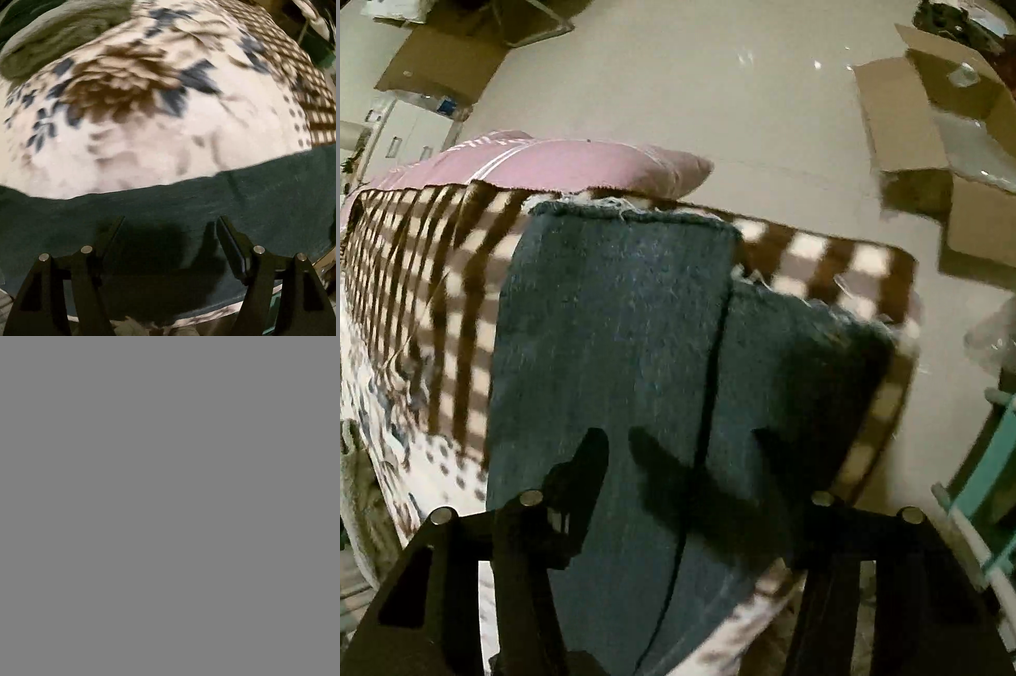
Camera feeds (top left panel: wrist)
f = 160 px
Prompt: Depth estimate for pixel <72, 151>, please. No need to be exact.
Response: ~17 centimeters

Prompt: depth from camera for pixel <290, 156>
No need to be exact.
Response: ~16 centimeters

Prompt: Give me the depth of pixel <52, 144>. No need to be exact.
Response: ~17 centimeters

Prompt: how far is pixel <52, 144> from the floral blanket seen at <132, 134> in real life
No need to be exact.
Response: ~12 centimeters

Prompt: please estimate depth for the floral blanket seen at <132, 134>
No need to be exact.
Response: ~16 centimeters

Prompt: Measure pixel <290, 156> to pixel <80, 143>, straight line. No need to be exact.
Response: ~27 centimeters

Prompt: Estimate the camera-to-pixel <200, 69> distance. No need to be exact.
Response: ~17 centimeters

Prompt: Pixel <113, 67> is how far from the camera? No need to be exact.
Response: ~18 centimeters

